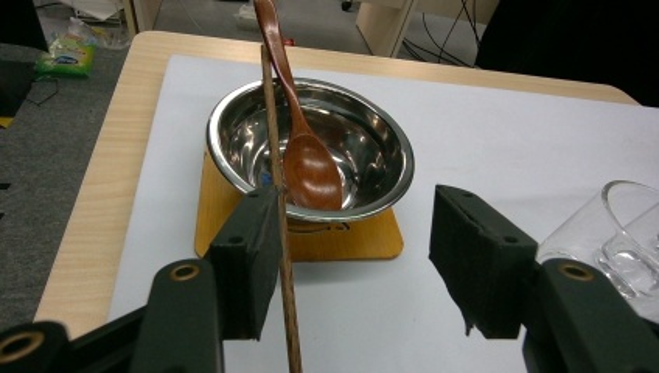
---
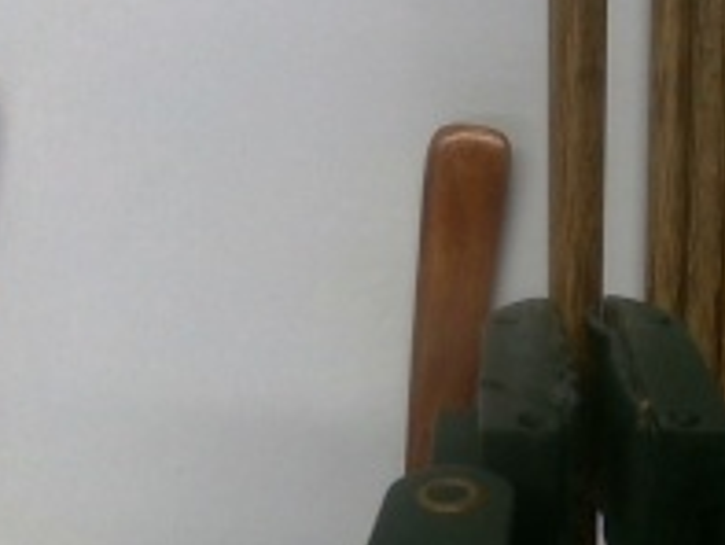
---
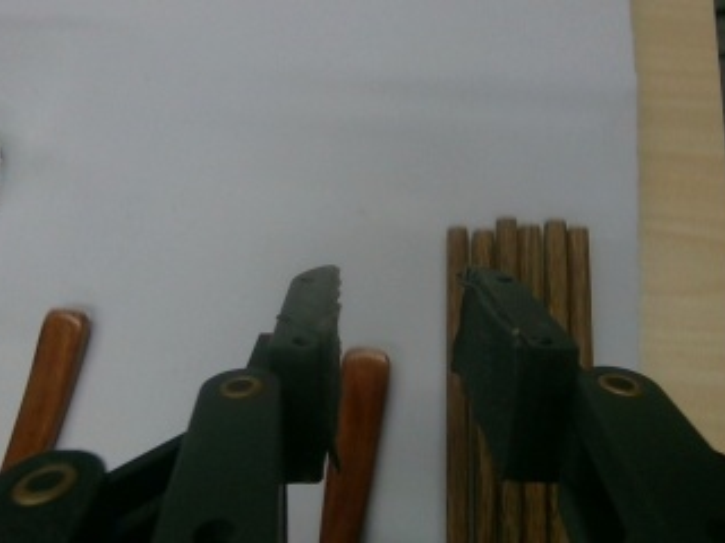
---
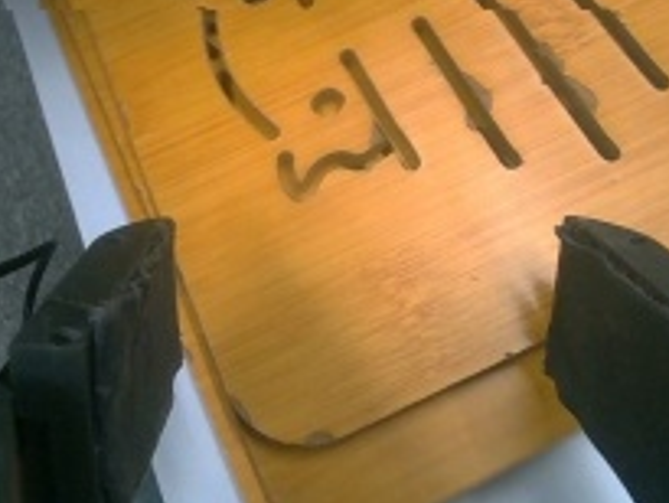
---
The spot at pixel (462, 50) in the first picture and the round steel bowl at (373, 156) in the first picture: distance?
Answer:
232.9 centimetres
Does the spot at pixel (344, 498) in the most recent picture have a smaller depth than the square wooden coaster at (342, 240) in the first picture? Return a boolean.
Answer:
true
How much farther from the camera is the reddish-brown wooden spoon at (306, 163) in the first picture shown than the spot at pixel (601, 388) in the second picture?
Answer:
14.7 centimetres
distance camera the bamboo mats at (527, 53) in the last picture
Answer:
13.1 centimetres
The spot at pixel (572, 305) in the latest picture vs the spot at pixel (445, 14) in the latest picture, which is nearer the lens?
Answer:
the spot at pixel (572, 305) in the latest picture
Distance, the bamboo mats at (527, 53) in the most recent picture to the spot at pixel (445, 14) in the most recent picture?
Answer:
1.8 centimetres
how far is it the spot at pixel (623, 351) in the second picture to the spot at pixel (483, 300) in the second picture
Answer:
6.1 centimetres
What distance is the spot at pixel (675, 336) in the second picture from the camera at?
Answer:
8.8 centimetres
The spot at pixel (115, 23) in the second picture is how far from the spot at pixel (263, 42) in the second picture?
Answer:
3.1 centimetres
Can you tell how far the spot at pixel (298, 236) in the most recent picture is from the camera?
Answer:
12.2 centimetres
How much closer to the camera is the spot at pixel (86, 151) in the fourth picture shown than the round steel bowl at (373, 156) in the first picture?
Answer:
11.3 centimetres
